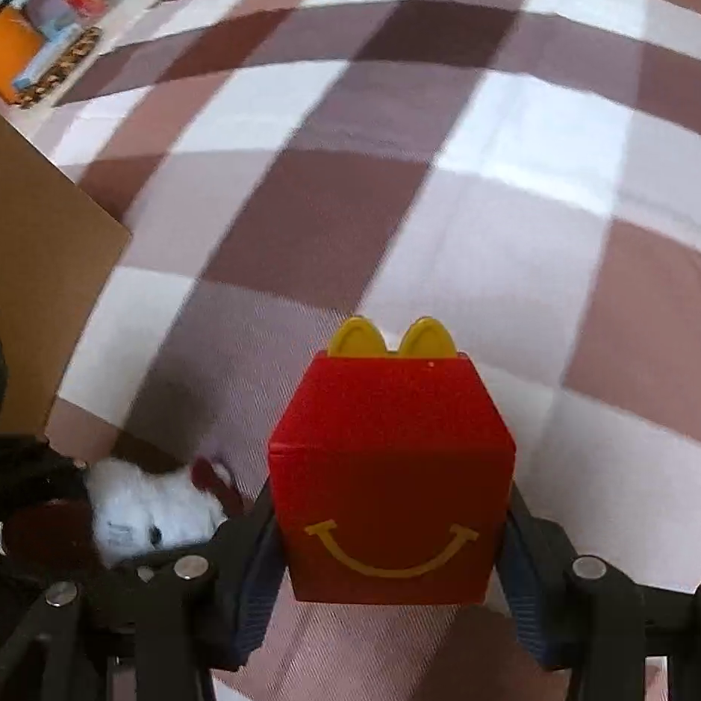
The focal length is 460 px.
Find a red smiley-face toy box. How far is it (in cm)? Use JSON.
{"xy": [390, 476], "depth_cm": 8.9}
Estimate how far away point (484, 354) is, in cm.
21.3
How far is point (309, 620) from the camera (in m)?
0.19
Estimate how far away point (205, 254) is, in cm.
27.4
